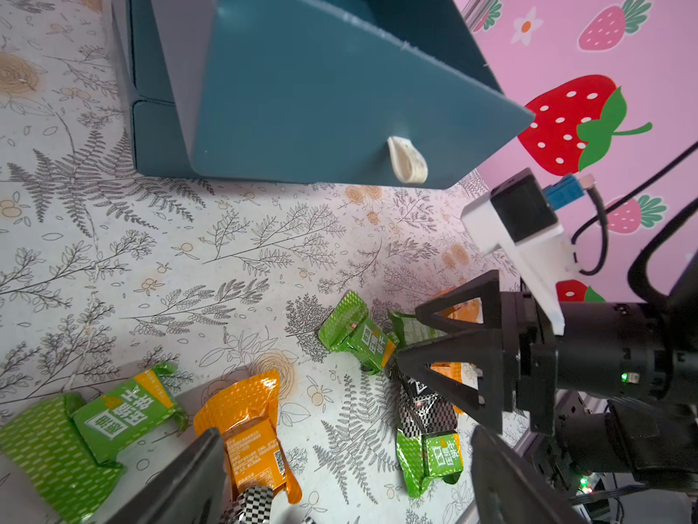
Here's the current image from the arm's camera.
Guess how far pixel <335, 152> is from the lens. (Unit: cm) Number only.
13.5

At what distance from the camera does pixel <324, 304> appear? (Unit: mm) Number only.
291

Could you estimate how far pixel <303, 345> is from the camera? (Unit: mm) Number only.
261

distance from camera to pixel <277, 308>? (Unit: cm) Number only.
26.4

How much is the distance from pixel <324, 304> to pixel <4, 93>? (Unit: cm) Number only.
29.9

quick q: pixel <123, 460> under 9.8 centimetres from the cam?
no

